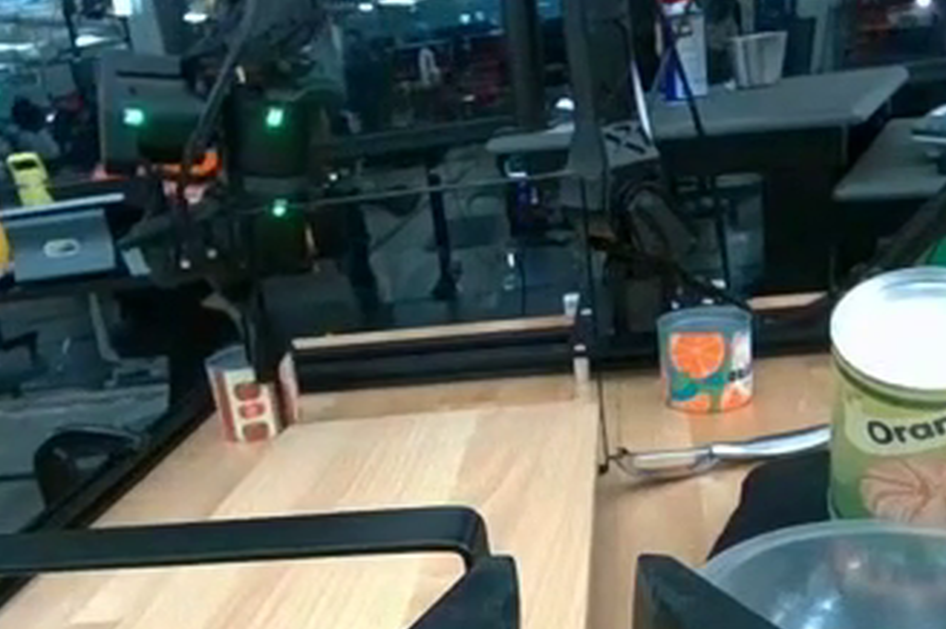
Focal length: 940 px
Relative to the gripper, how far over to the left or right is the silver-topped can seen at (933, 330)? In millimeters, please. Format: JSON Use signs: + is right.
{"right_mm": 150}
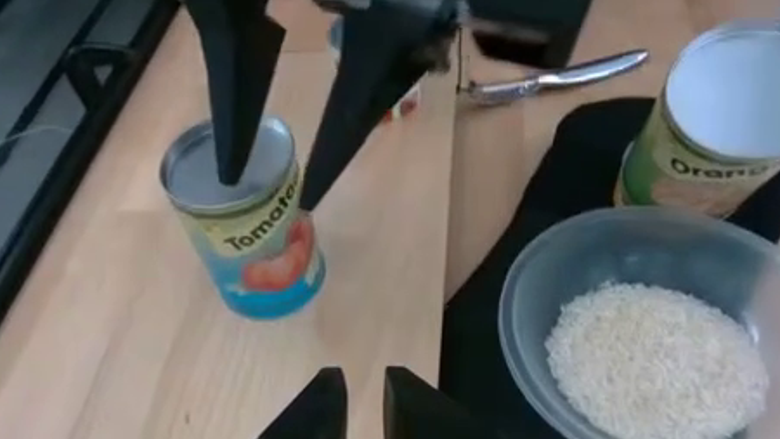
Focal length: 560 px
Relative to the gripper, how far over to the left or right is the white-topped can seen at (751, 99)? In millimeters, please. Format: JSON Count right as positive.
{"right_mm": 188}
